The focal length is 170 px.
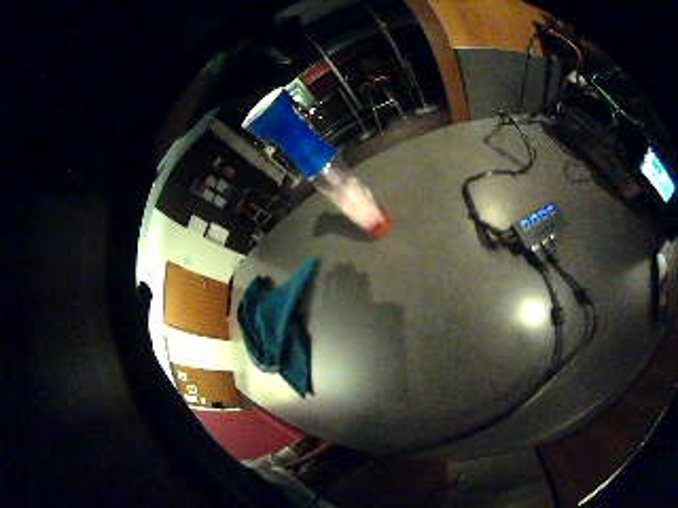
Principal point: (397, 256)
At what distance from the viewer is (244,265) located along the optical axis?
1.906 feet

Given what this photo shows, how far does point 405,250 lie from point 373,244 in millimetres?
67

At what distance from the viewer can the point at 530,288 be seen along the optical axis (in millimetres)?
195

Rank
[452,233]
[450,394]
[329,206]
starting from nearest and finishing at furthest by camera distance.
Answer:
[450,394]
[452,233]
[329,206]

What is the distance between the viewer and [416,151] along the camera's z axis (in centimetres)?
37.3

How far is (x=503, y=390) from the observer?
0.521 ft

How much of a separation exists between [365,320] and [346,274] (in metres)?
0.10

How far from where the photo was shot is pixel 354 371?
247mm

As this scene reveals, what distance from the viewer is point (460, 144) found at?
0.33 m

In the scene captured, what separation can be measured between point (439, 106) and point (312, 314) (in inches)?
115.12

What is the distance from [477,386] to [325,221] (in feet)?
1.51

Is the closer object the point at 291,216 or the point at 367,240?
the point at 367,240

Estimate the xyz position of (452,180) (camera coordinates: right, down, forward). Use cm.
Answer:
(10.6, -14.6, 30.6)

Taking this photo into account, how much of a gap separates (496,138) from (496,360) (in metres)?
0.45

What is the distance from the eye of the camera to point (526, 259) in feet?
0.69

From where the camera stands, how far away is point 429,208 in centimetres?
30.3

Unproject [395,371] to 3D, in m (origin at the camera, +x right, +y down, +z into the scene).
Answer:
(-0.004, 0.175, 0.226)

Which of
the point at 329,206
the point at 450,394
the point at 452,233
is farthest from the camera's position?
the point at 329,206

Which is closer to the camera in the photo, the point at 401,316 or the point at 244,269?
the point at 401,316

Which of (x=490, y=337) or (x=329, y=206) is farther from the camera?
(x=329, y=206)

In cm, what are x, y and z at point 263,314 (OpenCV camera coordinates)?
(-34.6, 15.1, 34.5)

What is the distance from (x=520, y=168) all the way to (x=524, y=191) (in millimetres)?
63

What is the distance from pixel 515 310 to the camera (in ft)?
0.64
